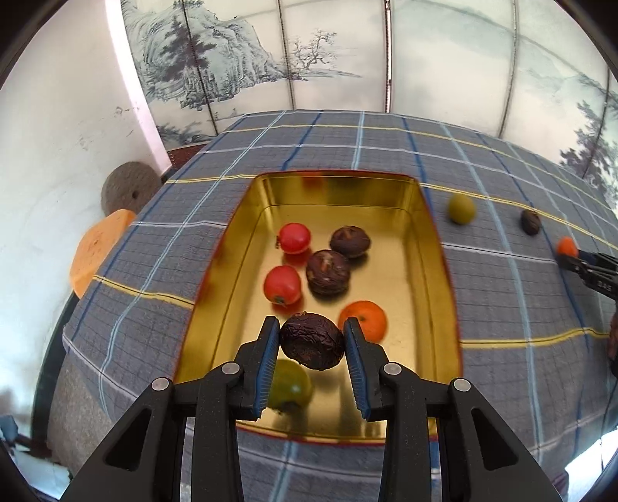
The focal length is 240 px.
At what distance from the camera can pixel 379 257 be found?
0.23m

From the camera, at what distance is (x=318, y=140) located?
403 mm

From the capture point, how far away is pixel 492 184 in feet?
0.96

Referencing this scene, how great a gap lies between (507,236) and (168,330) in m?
0.40

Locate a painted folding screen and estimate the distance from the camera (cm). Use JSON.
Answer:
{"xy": [348, 58], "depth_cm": 66.6}

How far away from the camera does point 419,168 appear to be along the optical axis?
32.2 cm

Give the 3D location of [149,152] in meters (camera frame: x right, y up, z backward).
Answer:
(-1.140, 0.769, -1.274)

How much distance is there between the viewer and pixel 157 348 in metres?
0.18

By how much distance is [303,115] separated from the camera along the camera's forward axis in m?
0.52

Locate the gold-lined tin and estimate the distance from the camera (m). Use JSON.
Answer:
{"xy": [336, 189], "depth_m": 0.257}

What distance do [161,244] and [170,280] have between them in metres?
0.07

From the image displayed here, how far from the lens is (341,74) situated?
73.8 cm

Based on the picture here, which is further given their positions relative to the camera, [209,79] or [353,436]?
[209,79]

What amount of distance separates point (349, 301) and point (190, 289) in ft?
0.51

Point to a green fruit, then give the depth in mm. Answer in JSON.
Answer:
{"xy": [290, 386], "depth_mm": 131}

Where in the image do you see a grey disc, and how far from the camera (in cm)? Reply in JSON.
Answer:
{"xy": [128, 189], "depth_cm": 110.9}

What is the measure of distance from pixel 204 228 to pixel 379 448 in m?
0.29

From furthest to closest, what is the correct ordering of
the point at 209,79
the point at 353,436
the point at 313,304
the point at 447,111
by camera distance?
the point at 209,79 → the point at 447,111 → the point at 313,304 → the point at 353,436

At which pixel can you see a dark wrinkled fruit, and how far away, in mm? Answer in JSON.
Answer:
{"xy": [312, 344], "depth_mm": 100}

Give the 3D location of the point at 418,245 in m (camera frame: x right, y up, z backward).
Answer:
(0.108, 0.016, -0.217)

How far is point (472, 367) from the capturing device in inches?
5.78

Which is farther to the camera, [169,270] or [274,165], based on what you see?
[274,165]

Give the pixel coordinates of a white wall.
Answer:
(58,135)
